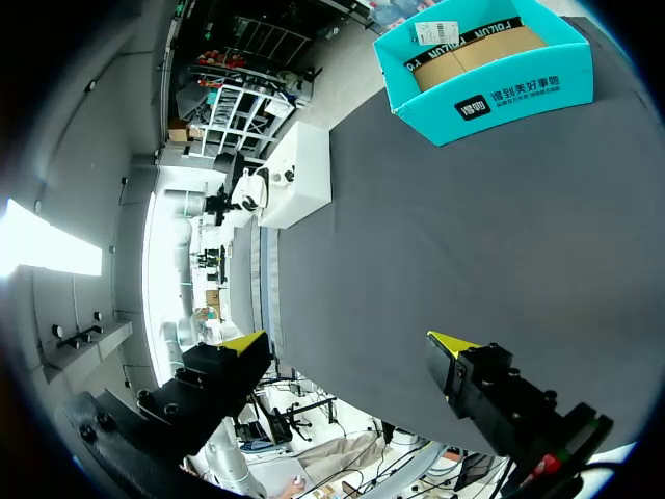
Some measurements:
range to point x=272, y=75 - 237.9 centimetres.
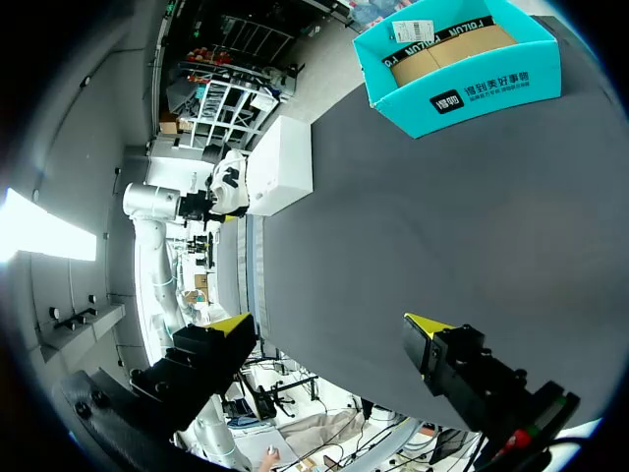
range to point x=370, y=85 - 31.7 centimetres.
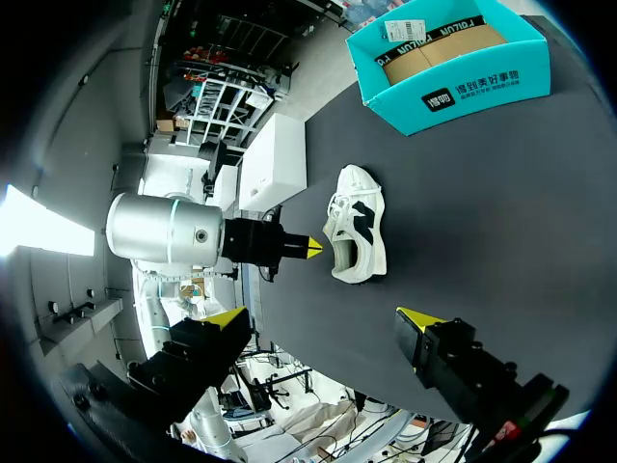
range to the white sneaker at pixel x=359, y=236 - 41.7 centimetres.
